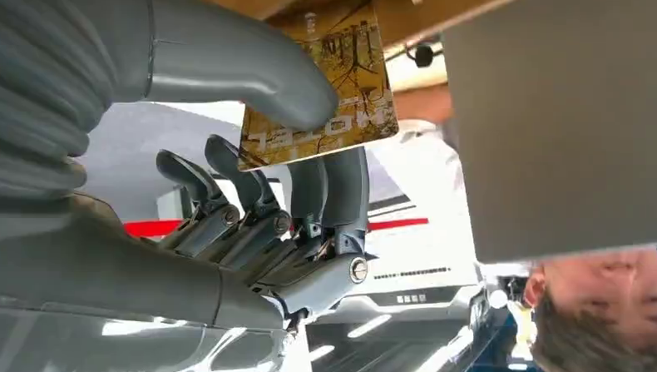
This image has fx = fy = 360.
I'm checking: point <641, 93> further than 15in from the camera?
No
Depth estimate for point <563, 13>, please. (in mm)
Approximately 290mm
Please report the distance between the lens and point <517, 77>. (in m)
Approximately 0.292m
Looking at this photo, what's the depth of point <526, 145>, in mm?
Approximately 268mm
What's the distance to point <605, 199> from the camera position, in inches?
Approximately 8.9in
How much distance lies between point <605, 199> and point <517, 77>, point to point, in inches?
Approximately 4.7in
